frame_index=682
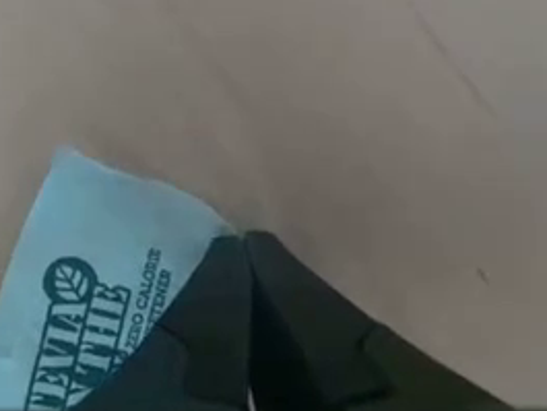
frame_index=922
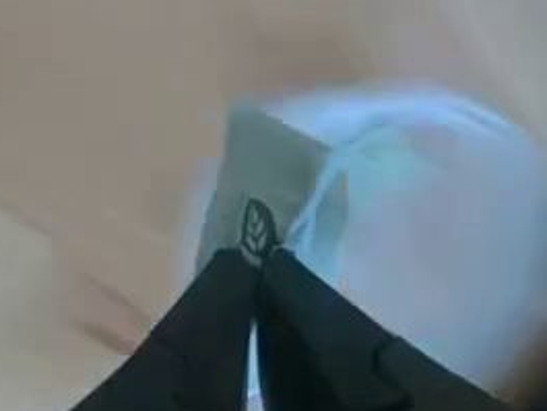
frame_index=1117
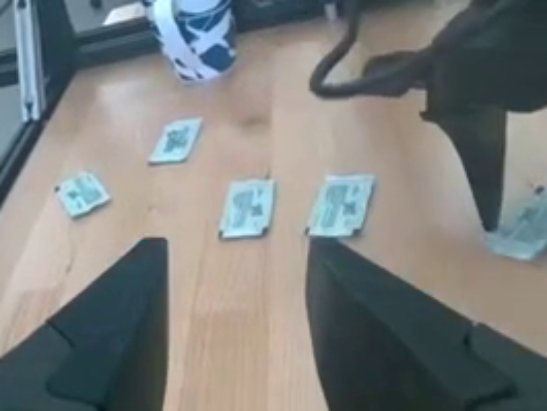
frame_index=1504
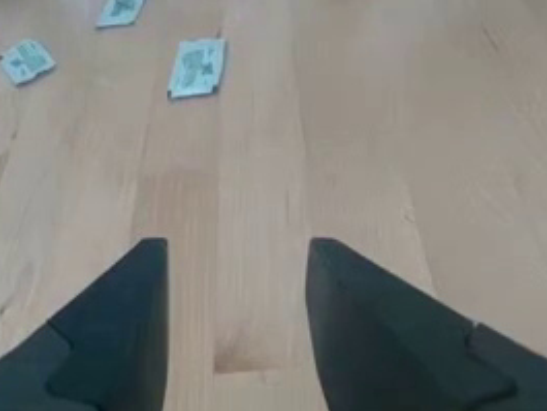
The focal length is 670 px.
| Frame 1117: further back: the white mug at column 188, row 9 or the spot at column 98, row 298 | the white mug at column 188, row 9 |
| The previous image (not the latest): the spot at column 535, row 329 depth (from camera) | 343 mm |
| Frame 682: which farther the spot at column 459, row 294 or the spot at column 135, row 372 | the spot at column 459, row 294 |
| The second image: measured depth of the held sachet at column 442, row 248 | 281 mm |
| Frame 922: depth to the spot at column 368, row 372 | 66 mm |
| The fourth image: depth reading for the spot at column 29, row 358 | 64 mm |
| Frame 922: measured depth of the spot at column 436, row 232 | 275 mm |
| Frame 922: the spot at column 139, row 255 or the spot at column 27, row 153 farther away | the spot at column 139, row 255 |
